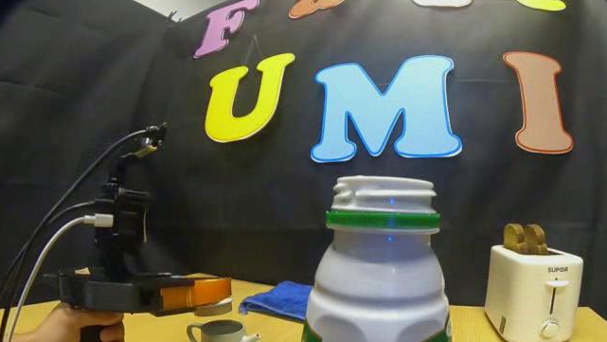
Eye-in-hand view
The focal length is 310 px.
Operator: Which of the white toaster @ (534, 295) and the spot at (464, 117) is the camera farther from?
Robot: The spot at (464, 117) is the farther one.
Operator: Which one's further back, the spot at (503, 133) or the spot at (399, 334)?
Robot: That's the spot at (503, 133).
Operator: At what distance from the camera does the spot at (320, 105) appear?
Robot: I'd say 75.5 cm.
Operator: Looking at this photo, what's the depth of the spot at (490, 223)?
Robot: The spot at (490, 223) sits about 54.3 cm away.
